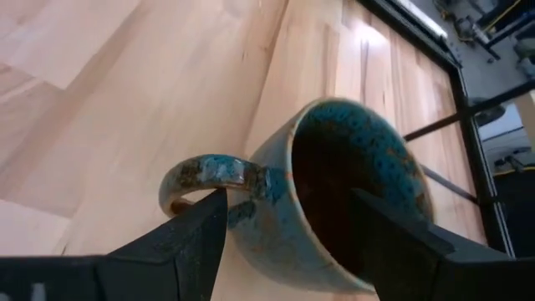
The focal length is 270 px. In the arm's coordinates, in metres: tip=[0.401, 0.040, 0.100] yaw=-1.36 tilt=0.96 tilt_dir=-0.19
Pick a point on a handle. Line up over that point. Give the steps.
Handle: pixel (205, 175)
Where the gripper would land: (288, 200)
Error right in the image ~ -0.033 m
Error up in the image ~ 0.007 m
Image right, in the arm's axes = (cos(yaw), sin(yaw)) = (cos(-1.36), sin(-1.36)) = (0.209, -0.978)
Image up, in the arm's axes = (-sin(yaw), cos(yaw)) = (0.978, 0.209)
Move = error right * image right + error up * image up = -0.033 * (0.209, -0.978) + 0.007 * (0.978, 0.209) = (0.000, 0.034) m
New position = tip + move = (0.401, 0.040) + (0.000, 0.034) = (0.401, 0.074) m
Length of the move = sqrt(0.000**2 + 0.034**2) = 0.034 m
Lined up to begin with (within 0.02 m)? 0.034 >= 0.02, so no
